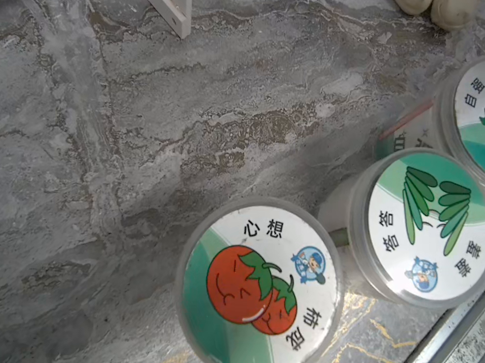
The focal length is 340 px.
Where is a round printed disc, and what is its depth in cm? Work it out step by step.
Location: (261, 289)
Endpoints: (181, 291), (340, 297)
Apparent size = √((340 − 181)² + (297 − 291)²) = 159 px
Actual size ≈ 7.6 cm
Depth = focal length × actual size ÷ apparent size = 340 × 7.6 ÷ 159 = 16.3 cm
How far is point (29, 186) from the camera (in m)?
0.231
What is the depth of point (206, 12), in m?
0.278
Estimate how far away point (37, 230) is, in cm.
22.7
